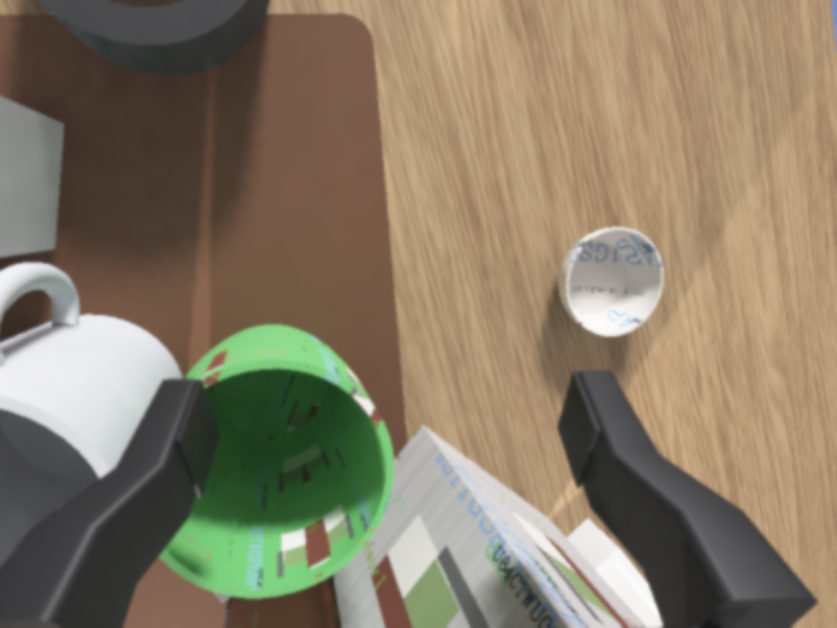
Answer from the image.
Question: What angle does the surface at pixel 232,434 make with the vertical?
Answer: 13 degrees

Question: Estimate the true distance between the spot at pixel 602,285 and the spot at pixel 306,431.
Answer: 19.1 centimeters

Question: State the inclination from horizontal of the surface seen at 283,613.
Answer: 90 degrees

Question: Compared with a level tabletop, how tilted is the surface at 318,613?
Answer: 90 degrees

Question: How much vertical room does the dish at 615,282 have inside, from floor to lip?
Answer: 2.1 centimeters

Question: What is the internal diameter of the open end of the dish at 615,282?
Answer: 5.8 centimeters

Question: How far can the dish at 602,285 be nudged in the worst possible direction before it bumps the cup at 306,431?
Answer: 12.7 centimeters

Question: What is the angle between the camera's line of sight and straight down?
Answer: 19 degrees

